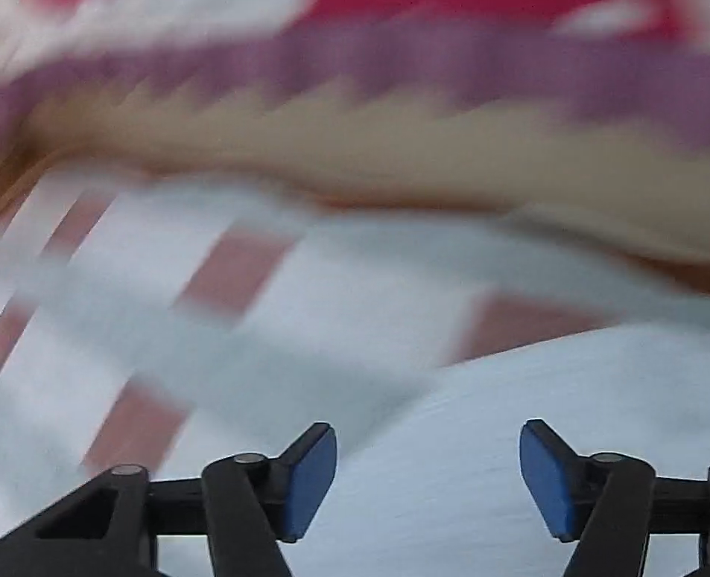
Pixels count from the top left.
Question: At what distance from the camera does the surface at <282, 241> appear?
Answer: Roughly 0.374 metres from the viewpoint.

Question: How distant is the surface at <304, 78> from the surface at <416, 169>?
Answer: Straight line: 0.075 metres.

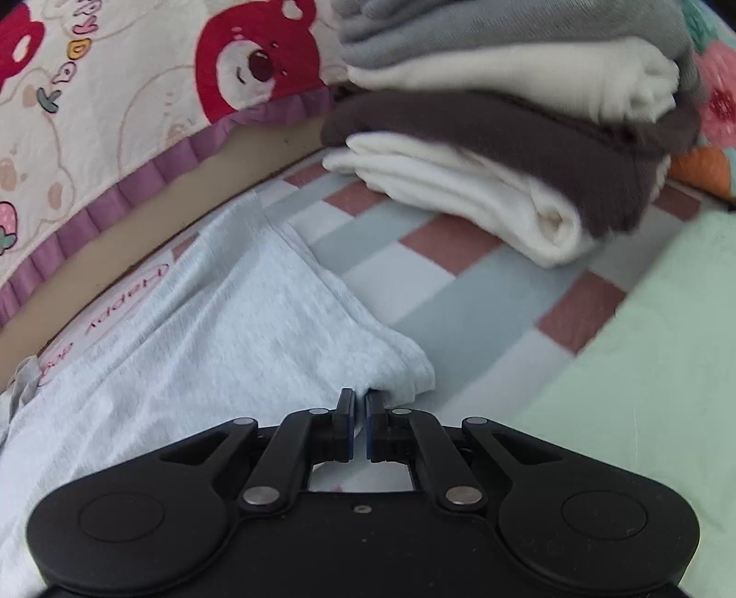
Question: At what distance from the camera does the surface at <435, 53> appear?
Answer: Roughly 0.184 metres from the viewpoint.

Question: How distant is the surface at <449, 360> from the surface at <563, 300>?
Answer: Straight line: 0.082 metres.

